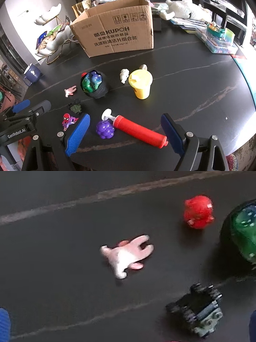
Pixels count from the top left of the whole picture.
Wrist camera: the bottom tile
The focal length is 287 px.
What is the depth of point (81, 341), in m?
0.196
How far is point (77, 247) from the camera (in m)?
0.241
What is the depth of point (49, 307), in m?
0.211
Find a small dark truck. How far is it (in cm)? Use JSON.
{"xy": [197, 308], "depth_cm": 18.0}
